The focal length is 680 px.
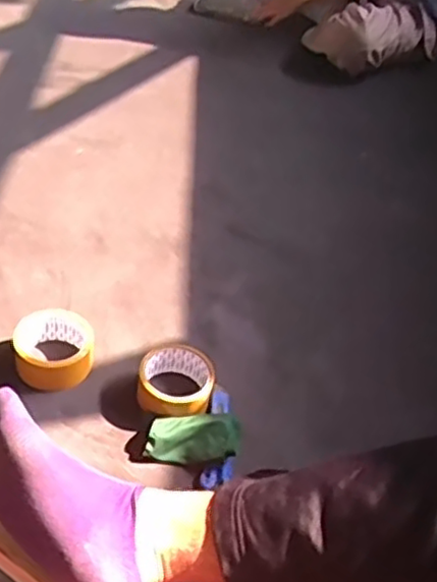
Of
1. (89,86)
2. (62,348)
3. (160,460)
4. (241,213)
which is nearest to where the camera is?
(160,460)

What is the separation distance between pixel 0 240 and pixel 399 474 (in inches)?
25.83

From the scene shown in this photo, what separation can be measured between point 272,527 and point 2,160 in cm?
77.9

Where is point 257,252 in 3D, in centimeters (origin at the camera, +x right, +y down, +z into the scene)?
(5.7, -5.7, 101.6)

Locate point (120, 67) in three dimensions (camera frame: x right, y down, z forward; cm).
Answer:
(-20.0, -45.7, 138.5)

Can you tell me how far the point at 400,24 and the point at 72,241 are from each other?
2.969ft

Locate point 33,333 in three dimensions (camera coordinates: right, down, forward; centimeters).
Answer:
(-23.2, 5.3, 84.1)

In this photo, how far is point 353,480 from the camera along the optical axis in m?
0.60

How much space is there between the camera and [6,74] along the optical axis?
4.271 ft

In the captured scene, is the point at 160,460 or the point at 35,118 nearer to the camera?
the point at 160,460

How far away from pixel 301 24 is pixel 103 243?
2.842 ft

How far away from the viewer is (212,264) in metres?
1.00

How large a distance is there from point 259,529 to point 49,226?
599 mm

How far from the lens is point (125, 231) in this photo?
1040 mm

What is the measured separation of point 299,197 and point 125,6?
0.69 metres

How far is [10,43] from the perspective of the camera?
1398mm

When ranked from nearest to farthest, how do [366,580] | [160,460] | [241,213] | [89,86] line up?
[366,580] → [160,460] → [241,213] → [89,86]

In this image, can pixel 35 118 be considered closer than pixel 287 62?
Yes

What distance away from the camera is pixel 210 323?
2.997 feet

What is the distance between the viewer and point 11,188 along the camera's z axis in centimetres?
106.7

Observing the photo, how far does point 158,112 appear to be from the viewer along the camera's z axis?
1.25 m

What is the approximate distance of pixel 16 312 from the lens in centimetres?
87.6

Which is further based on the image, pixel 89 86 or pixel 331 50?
pixel 331 50
